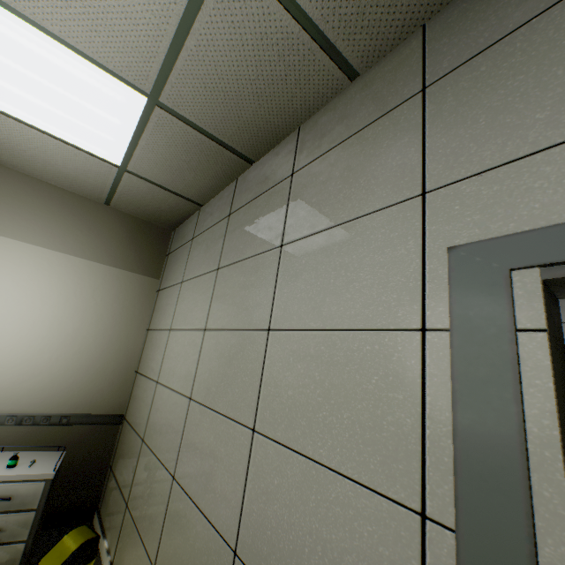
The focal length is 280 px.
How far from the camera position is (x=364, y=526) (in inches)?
33.5

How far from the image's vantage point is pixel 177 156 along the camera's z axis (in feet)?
7.63

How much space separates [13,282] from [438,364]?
12.0 ft

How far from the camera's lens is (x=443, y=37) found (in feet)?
3.74

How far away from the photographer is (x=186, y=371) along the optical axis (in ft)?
7.14

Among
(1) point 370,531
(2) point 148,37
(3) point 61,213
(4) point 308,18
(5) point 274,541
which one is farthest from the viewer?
(3) point 61,213

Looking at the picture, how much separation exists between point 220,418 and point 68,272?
2.57m

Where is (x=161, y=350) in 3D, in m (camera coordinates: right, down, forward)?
(-1.18, 0.67, 2.77)

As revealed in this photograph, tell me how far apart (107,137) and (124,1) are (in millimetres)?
1117

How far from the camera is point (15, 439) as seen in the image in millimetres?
2629

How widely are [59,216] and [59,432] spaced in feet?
7.32

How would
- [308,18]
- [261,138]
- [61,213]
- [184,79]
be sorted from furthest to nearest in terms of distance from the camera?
1. [61,213]
2. [261,138]
3. [184,79]
4. [308,18]

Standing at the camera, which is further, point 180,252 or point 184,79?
point 180,252

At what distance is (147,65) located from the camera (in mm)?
1605

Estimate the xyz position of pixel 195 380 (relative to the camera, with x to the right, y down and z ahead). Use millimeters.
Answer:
(-619, 701, 2012)

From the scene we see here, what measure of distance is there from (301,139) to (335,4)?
2.16ft

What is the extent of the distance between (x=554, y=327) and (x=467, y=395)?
0.91 ft

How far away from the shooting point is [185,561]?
150cm

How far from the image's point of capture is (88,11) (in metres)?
1.38

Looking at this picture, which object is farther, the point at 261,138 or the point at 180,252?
the point at 180,252

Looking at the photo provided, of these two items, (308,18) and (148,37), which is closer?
(308,18)

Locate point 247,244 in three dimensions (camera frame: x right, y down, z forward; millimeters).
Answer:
(-244, -263, 1977)

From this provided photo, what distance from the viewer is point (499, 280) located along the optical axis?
2.44ft
